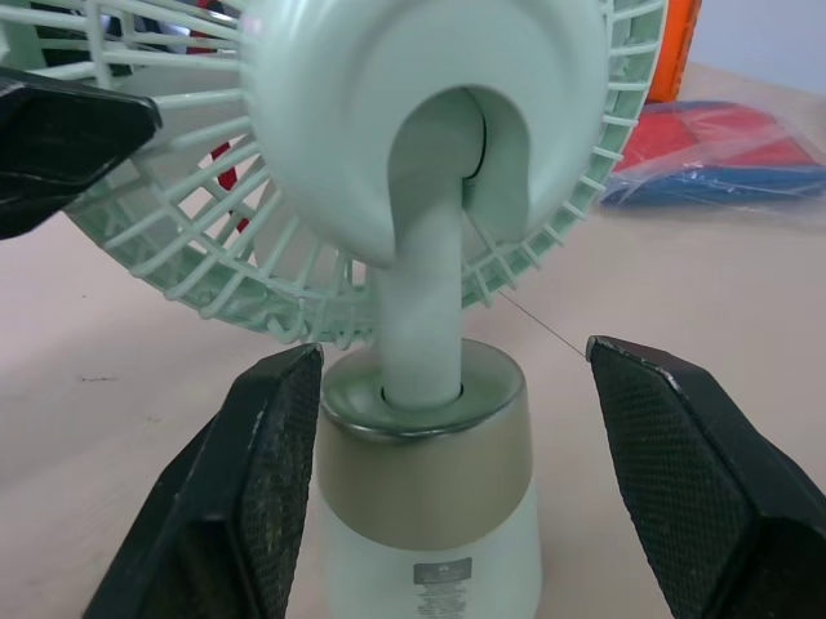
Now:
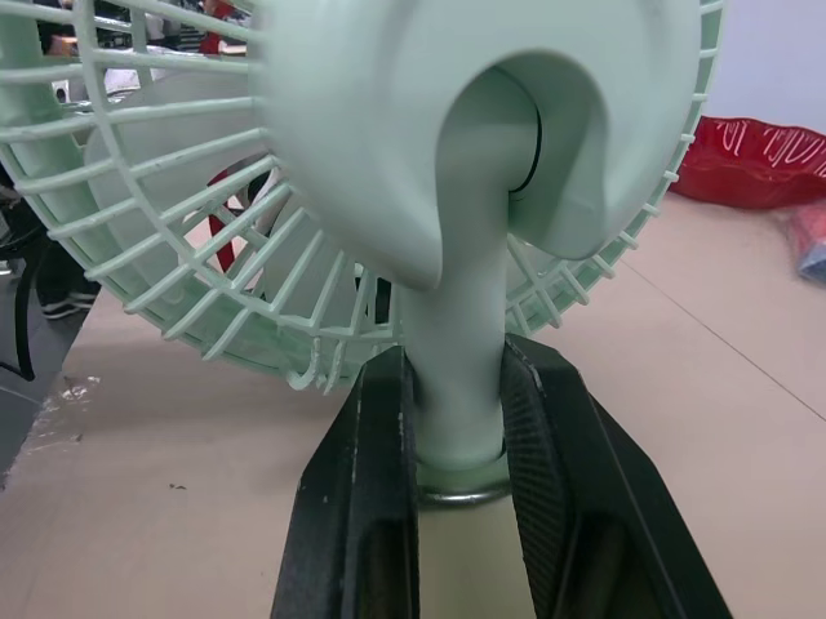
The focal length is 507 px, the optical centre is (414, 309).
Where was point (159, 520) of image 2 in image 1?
out of view
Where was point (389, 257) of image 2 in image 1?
moved
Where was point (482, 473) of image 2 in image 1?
on the gripper
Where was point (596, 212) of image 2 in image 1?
moved
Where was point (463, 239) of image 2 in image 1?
moved
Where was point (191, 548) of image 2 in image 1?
out of view
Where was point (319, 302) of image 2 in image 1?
moved
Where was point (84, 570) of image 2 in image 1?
out of view
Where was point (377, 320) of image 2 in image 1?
moved
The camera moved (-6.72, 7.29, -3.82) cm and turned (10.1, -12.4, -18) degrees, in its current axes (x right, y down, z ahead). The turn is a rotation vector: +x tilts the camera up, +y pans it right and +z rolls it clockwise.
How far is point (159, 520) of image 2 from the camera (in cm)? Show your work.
Match in image 1: out of view, so can't triangulate
Estimated depth ≈ 19.9 cm
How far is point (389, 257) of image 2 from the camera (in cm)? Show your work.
Match in image 1: it moved, so can't triangulate
Estimated depth ≈ 6.0 cm
